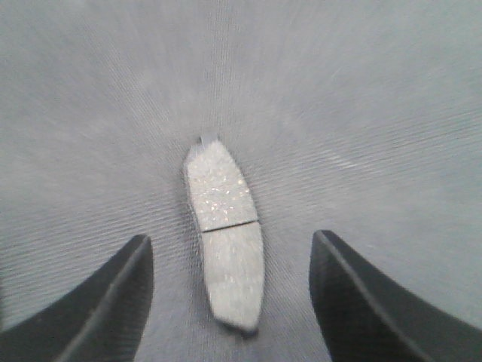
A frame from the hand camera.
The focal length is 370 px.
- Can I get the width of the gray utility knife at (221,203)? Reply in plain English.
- The estimated width of the gray utility knife at (221,203) is 3.4 centimeters.
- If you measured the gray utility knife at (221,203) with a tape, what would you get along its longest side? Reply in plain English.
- In the real world, the longest dimension of the gray utility knife at (221,203) is about 11.1 centimeters.
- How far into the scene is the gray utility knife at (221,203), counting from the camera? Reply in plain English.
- The depth at the gray utility knife at (221,203) is 20.8 centimeters.
